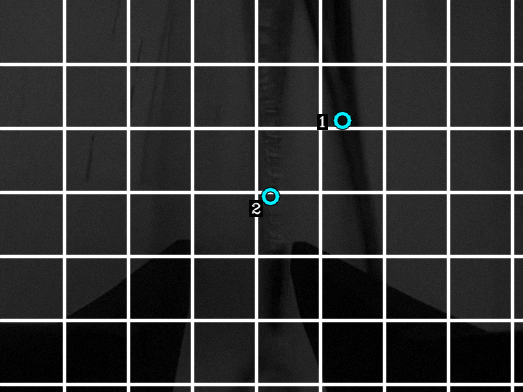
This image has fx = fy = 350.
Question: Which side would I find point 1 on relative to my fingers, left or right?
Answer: Right.

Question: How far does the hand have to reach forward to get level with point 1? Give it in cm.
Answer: 2.3 centimetres.

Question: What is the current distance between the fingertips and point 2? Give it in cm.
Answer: 2.2 centimetres.

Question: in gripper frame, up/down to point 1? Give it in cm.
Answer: Up by 4.0 centimetres.

